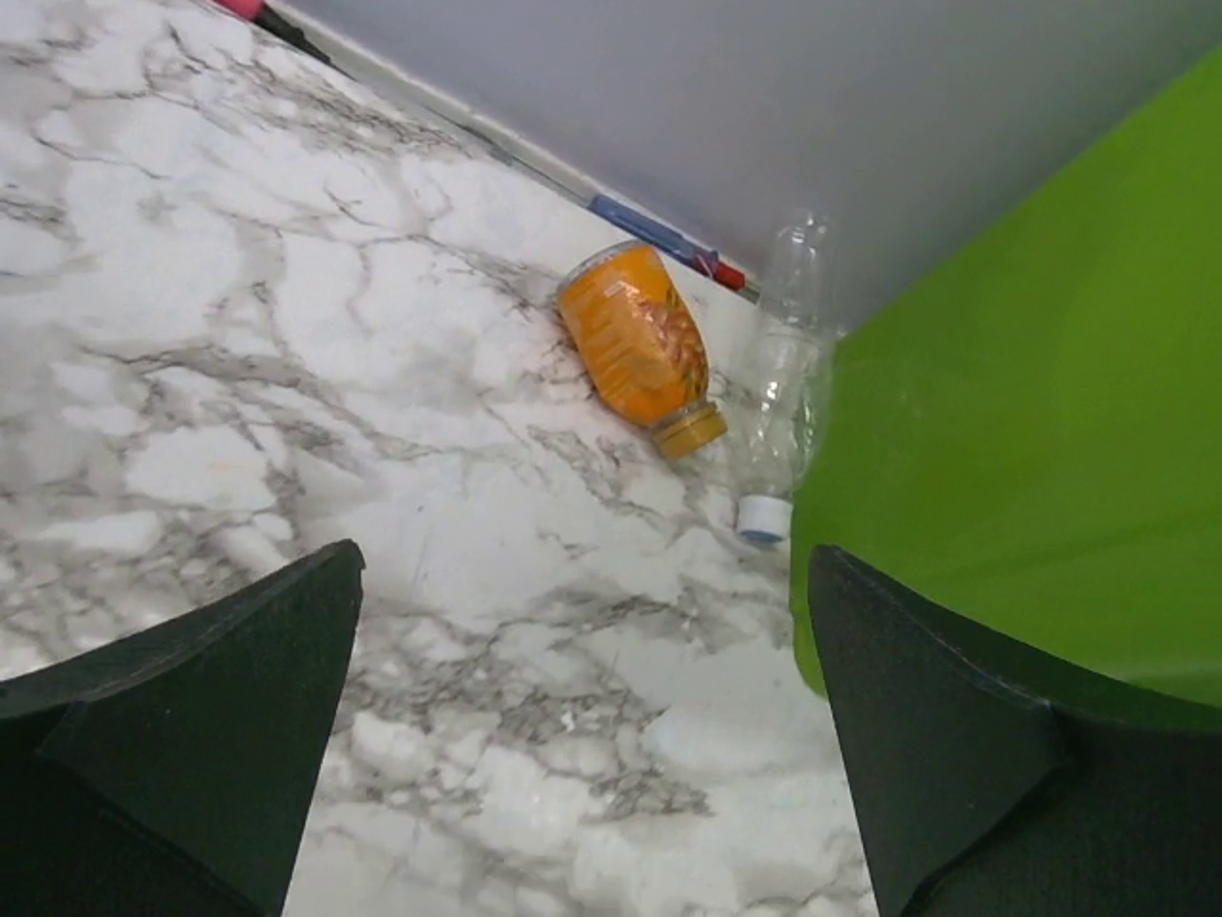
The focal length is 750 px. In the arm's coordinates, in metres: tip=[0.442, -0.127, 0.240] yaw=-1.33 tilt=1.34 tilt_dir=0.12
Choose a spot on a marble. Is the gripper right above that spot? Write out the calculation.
Marble: pixel (281, 339)
Where the gripper would land: (368, 699)
Offset right in the image ~ -0.065 m
Offset up in the image ~ 0.163 m
Image right, in the arm's axes = (cos(yaw), sin(yaw)) = (cos(-1.33), sin(-1.33)) = (0.238, -0.971)
Image up, in the arm's axes = (-sin(yaw), cos(yaw)) = (0.971, 0.238)
Move = offset right * image right + offset up * image up = -0.065 * (0.238, -0.971) + 0.163 * (0.971, 0.238) = (0.143, 0.102) m
New position = tip + move = (0.442, -0.127) + (0.143, 0.102) = (0.585, -0.025) m
Length of the move = sqrt(0.143**2 + 0.102**2) = 0.176 m
Lined up (within 0.02 m)? 0.176 >= 0.02, so no
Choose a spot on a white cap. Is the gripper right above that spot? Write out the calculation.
White cap: pixel (760, 514)
Where the gripper would land: (368, 699)
Offset right in the image ~ 0.198 m
Offset up in the image ~ 0.110 m
Image right, in the arm's axes = (cos(yaw), sin(yaw)) = (cos(-1.33), sin(-1.33)) = (0.238, -0.971)
Image up, in the arm's axes = (-sin(yaw), cos(yaw)) = (0.971, 0.238)
Move = offset right * image right + offset up * image up = 0.198 * (0.238, -0.971) + 0.110 * (0.971, 0.238) = (0.154, -0.166) m
New position = tip + move = (0.442, -0.127) + (0.154, -0.166) = (0.596, -0.293) m
Length of the move = sqrt(0.154**2 + (-0.166)**2) = 0.226 m
Lined up (within 0.02 m)? 0.226 >= 0.02, so no
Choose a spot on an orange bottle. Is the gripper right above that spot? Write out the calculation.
Orange bottle: pixel (625, 316)
Where the gripper would land: (368, 699)
Offset right in the image ~ 0.093 m
Offset up in the image ~ 0.191 m
Image right, in the arm's axes = (cos(yaw), sin(yaw)) = (cos(-1.33), sin(-1.33)) = (0.238, -0.971)
Image up, in the arm's axes = (-sin(yaw), cos(yaw)) = (0.971, 0.238)
Move = offset right * image right + offset up * image up = 0.093 * (0.238, -0.971) + 0.191 * (0.971, 0.238) = (0.208, -0.045) m
New position = tip + move = (0.442, -0.127) + (0.208, -0.045) = (0.650, -0.172) m
Length of the move = sqrt(0.208**2 + (-0.045)**2) = 0.213 m
Lined up (within 0.02 m)? 0.213 >= 0.02, so no
